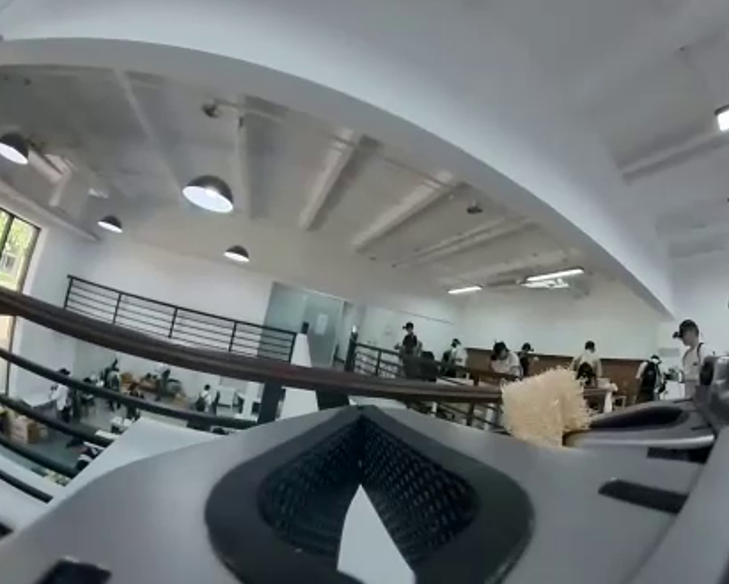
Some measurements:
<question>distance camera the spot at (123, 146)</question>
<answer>Approximately 331.7 cm.</answer>
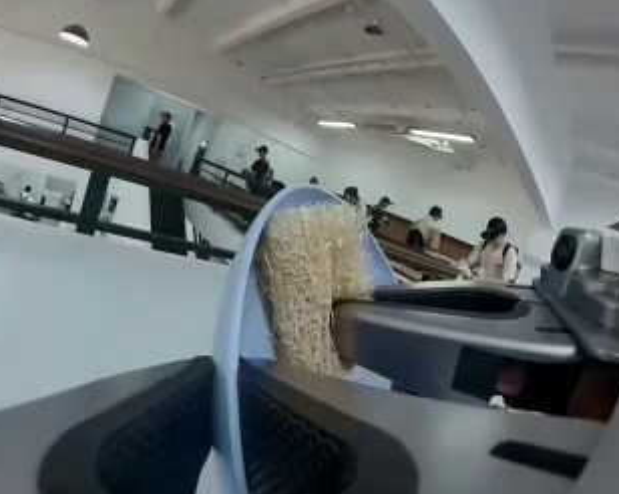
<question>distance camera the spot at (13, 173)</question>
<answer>Approximately 378.7 cm.</answer>
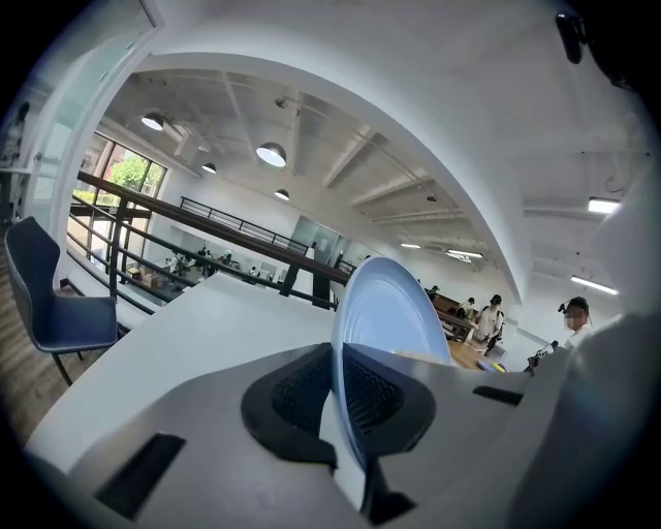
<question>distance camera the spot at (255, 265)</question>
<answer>Approximately 601.7 cm.</answer>
